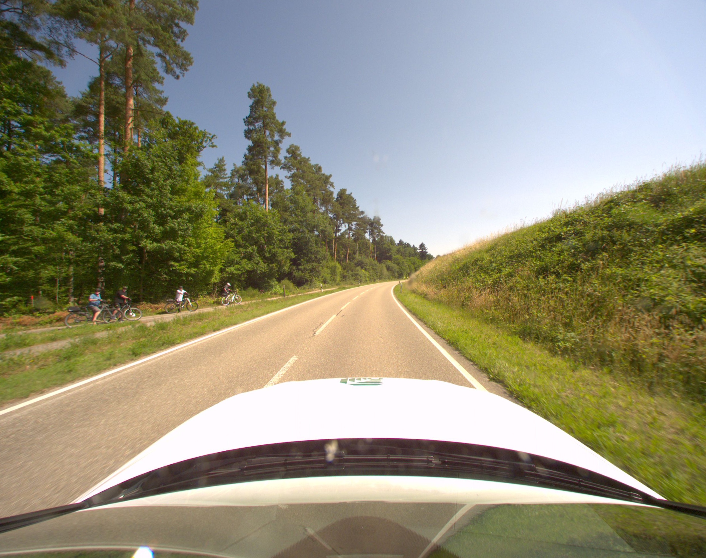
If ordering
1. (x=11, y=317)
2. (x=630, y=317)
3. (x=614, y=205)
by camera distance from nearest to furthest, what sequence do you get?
(x=630, y=317) < (x=614, y=205) < (x=11, y=317)

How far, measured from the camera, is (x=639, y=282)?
215 inches

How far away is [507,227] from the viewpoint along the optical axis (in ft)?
59.6

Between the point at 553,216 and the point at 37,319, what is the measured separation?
2547 centimetres

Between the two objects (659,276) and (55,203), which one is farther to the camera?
(55,203)

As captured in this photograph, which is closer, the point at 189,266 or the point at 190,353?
the point at 190,353

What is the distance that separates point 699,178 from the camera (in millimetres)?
8203

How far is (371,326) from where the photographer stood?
8312 millimetres

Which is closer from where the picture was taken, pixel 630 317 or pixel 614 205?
pixel 630 317

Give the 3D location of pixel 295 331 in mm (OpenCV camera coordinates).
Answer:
(-1785, 1526, 7568)

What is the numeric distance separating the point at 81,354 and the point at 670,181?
17547 mm

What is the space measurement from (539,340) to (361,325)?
15.3 feet

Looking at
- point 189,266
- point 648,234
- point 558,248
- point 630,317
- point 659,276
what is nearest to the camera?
point 630,317

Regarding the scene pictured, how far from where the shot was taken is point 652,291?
506 centimetres

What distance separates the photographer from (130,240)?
49.6ft

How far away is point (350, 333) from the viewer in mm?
7146

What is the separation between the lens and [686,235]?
626cm

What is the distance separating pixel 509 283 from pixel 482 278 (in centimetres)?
302

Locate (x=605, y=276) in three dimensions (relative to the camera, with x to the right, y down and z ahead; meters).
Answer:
(6.29, -0.03, 6.71)

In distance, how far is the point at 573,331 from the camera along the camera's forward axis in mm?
5298

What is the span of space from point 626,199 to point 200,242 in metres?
27.7

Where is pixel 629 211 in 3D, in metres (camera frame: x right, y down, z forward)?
(8.30, -2.00, 8.06)

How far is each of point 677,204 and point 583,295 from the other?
4.74 meters
